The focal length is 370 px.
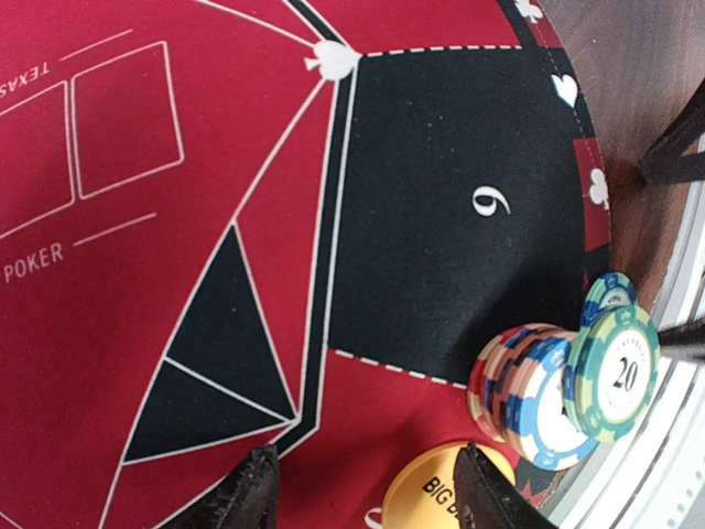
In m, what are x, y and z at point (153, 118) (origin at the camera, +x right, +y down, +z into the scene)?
(-0.062, -0.047, 0.092)

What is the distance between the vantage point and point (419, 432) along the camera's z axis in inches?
4.18

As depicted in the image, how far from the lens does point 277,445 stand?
3.83 inches

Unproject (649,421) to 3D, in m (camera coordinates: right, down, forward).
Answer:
(0.138, 0.071, 0.133)

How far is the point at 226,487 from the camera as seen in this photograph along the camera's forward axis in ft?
0.224

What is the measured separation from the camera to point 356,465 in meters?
0.102

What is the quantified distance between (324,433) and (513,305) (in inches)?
2.80

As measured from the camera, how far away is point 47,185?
0.275ft

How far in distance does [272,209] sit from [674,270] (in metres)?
0.182

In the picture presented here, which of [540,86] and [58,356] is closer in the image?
[58,356]

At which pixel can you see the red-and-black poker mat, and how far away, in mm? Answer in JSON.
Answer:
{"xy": [133, 332], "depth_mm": 90}

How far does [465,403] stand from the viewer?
0.110 meters

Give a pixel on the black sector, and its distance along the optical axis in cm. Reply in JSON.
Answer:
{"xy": [463, 211], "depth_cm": 11.0}

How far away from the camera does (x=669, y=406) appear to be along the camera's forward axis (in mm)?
136

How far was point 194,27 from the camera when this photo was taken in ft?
0.307

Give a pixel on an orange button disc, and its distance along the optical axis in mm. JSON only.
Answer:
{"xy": [424, 501], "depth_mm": 102}

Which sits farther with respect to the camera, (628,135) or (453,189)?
(628,135)

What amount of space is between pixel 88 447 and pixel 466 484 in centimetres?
11.1

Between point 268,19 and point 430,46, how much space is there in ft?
0.181
